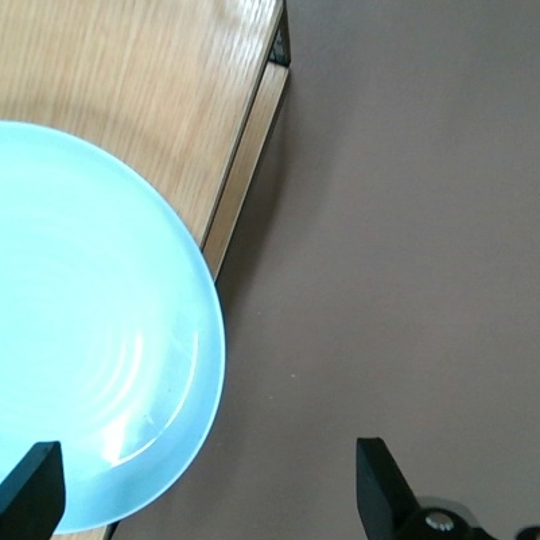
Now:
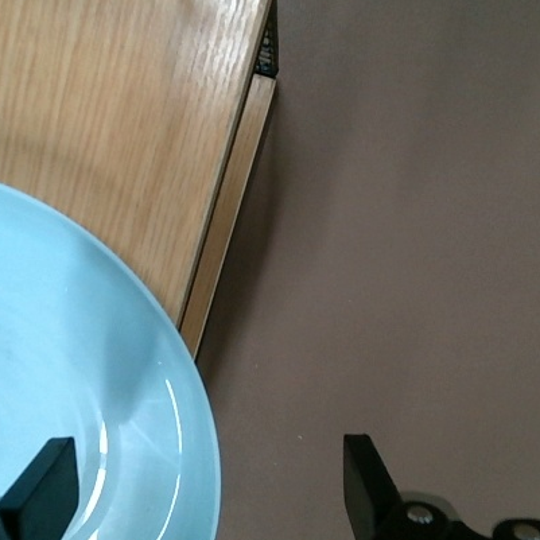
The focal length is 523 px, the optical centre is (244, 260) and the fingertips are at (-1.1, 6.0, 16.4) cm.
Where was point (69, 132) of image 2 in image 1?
[127, 104]
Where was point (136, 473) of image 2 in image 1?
[162, 362]
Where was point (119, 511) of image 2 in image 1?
[147, 391]
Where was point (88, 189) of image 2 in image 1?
[138, 146]
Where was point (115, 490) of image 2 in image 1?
[146, 375]
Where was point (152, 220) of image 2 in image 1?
[185, 172]
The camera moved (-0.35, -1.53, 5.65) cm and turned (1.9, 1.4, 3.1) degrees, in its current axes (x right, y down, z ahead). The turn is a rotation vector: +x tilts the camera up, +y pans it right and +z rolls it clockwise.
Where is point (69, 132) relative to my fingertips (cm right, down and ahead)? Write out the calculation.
Match in image 1: (127, 104)
Lens distortion: small
Without the rotation = (127, 104) rotated by (-1.9, -1.4, -3.1) degrees = (107, 129)
Shift in x = 107 - 69 = 38 px
Pixels from centre = 107 - 244 = -137 px
Depth = (focal length · move right - pixels from centre · move ahead) / shift = (523 · (-0.35) - (-137) · 5.65) / 38 = (-183.05 - (-774.05)) / 38 = 591 / 38 = 15.6 cm
Right of the camera = (x - centre x) · depth / focal length = (69 - 244) · 15.6 / 523 = -5.2 cm
Down from the camera = (y - centre y) · depth / focal length = (132 - 260) · 15.6 / 523 = -3.8 cm
Offset = (right, down, depth) - fingertips = (-5.2, -3.8, 15.6) - (-1.1, 6.0, 16.4) = (-4.1, -9.8, -0.8) cm
Between the fingers? no
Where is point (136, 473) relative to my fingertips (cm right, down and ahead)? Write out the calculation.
Match in image 1: (162, 362)
Lens distortion: small
Without the rotation = (162, 362) rotated by (-1.9, -1.4, -3.1) degrees = (154, 385)
Shift in y = 385 - 473 = -88 px
Pixels from centre = 385 - 260 = 125 px
Depth = (focal length · move down - pixels from centre · move ahead) / shift = (523 · (-1.53) - 125 · 5.65) / (-88) = (-800.19 - 706.25) / (-88) = -1506.44 / (-88) = 17.1 cm
Right of the camera = (x - centre x) · depth / focal length = (136 - 244) · 17.1 / 523 = -3.5 cm
Down from the camera = (y - centre y) · depth / focal length = (473 - 260) · 17.1 / 523 = 7.0 cm
Offset = (right, down, depth) - fingertips = (-3.5, 7.0, 17.1) - (-1.1, 6.0, 16.4) = (-2.4, 1.0, 0.7) cm
Between the fingers? maybe
